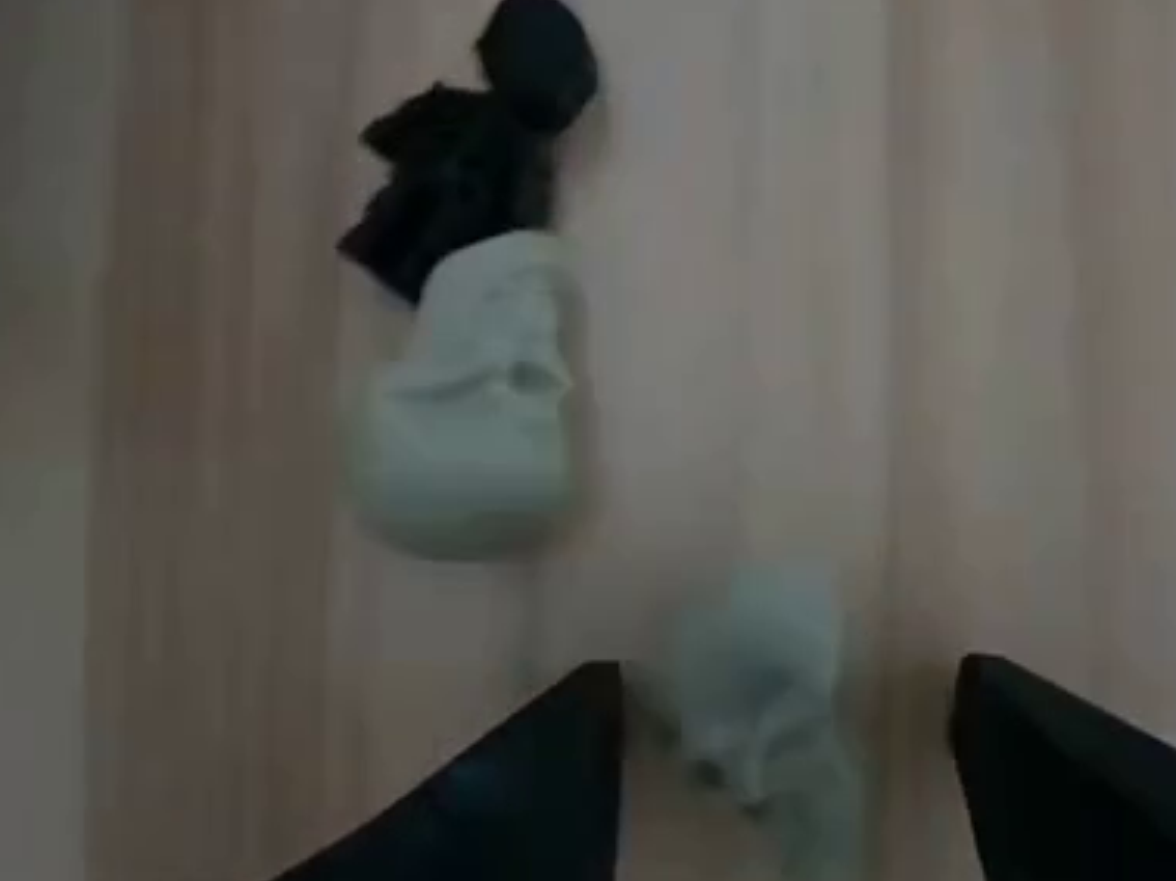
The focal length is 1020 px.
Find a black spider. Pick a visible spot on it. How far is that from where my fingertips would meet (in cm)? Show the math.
Where the fingertips would meet: pixel (787, 703), depth ≈ 10.9 cm
Black spider: pixel (480, 132), depth ≈ 10.5 cm
Ahead = object depth − fingertip depth = 10.5 − 10.9 = -0.4 cm
Right of the fingertips ≈ -3.2 cm
Down from the fingertips ≈ -6.0 cm
Total distance = √(ahead² + right² + down²) = √((-0.4)² + (-3.2)² + (-6.0)²) = 6.8 cm
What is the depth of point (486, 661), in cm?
11.3
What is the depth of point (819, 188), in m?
0.12
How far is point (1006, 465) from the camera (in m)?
0.11
